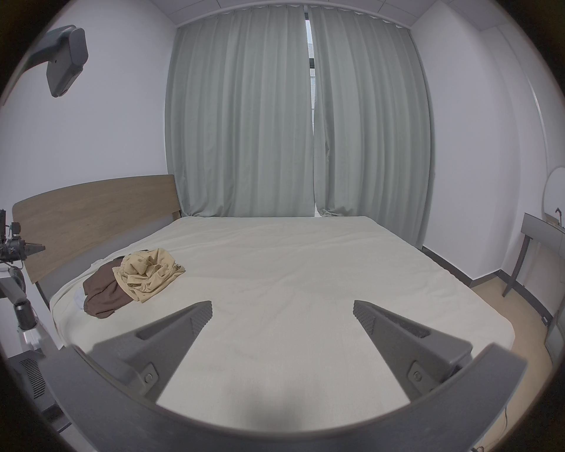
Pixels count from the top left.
how far is it the surface at <385, 247> to the surface at <243, 248>
Options: 56.6 cm | 81.7 cm
Answer: 81.7 cm
how far is it the surface at <319, 326> to the surface at <310, 96>
Options: 455.0 cm | 272.6 cm | 163.3 cm | 97.8 cm
Answer: 163.3 cm
how far is it the surface at <366, 131> to the surface at <309, 176>
Options: 70.7 cm | 148.9 cm
Answer: 70.7 cm
